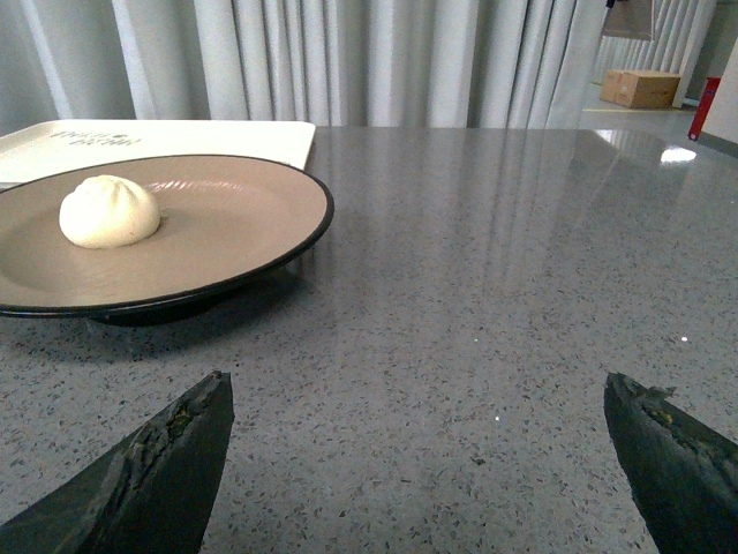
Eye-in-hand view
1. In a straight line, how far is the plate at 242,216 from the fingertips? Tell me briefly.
10.2 in.
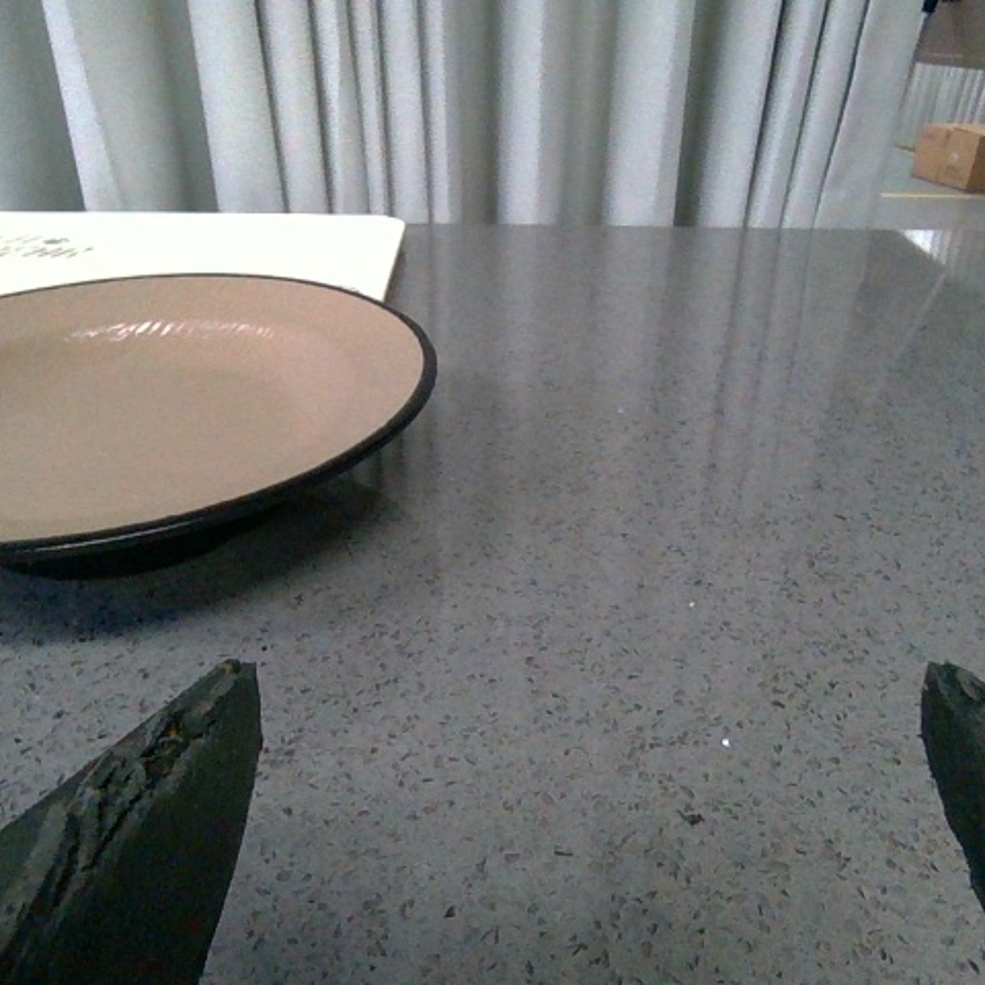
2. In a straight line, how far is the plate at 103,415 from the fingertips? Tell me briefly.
10.5 in.
